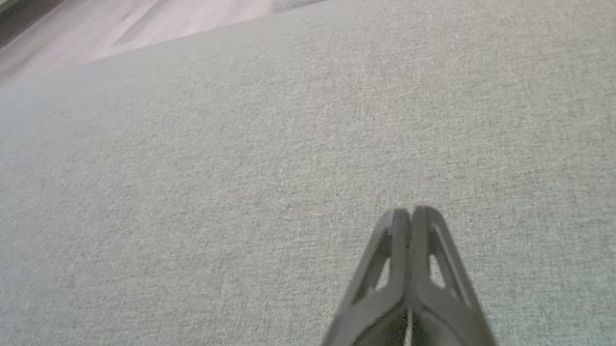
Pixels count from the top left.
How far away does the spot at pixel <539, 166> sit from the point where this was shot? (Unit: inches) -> Approximately 7.6 inches.
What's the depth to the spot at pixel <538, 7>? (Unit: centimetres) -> Approximately 28.6 centimetres.
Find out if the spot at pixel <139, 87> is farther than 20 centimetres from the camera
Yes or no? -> Yes.
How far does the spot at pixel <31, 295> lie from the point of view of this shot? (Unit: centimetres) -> Approximately 26.3 centimetres.
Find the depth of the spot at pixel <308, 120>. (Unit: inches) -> Approximately 10.9 inches.
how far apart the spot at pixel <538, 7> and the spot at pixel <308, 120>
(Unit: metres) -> Approximately 0.153 metres.
